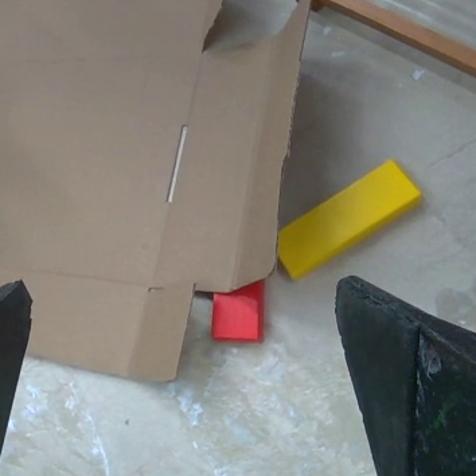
(1) Suppose the yellow block @ (383,192) and the red block @ (238,311) swapped spots. In the image, which side of the red block @ (238,311) would the yellow block @ (383,192) then be on: left or right?
1: left
2: right
Solution: 1
(2) Of the two ends of the x-interval covering the yellow block @ (383,192) and the red block @ (238,311), which, left or right, is set by the red block @ (238,311)?
1: left
2: right
Solution: 1
(3) If the cardboard @ (88,156) is the target, which direction of camera turn would worsen the aim, right or left?
1: left
2: right
Solution: 2
(4) If paint floods the photo upward from the bottom, does the red block @ (238,311) stay clear of it longer than the yellow block @ (383,192)?
1: no
2: yes
Solution: 1
